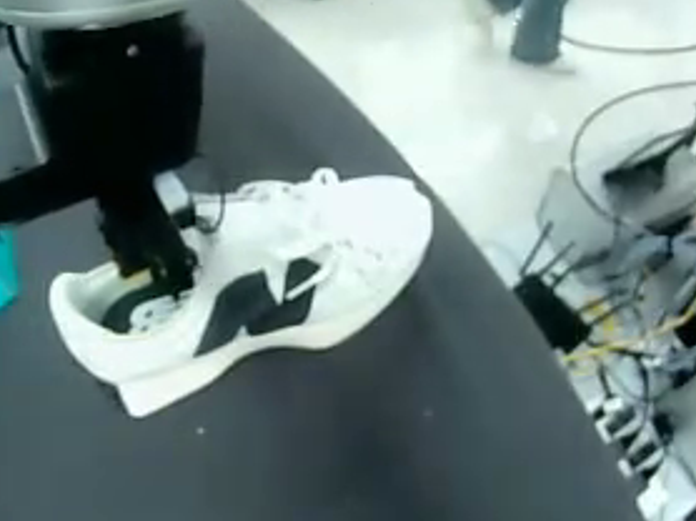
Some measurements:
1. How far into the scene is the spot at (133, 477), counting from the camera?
About 34.2 cm from the camera.
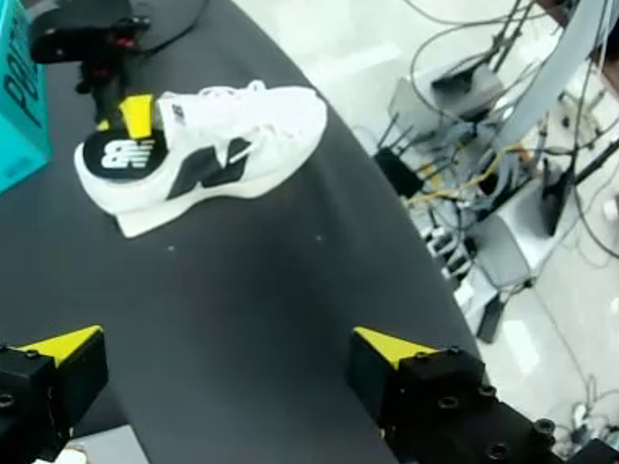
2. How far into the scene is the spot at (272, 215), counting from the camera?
About 39.2 cm from the camera.
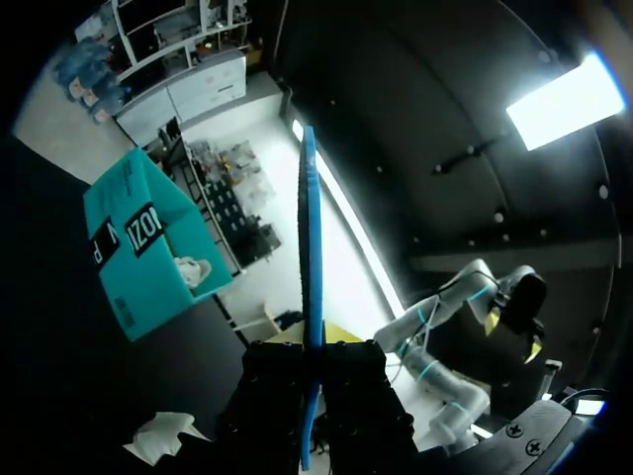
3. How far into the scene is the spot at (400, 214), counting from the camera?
About 320.6 cm from the camera.
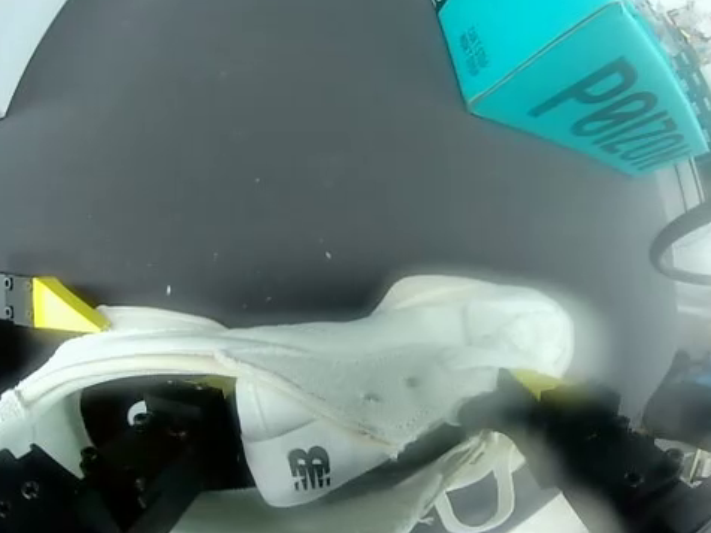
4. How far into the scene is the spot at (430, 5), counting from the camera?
About 23.2 cm from the camera.
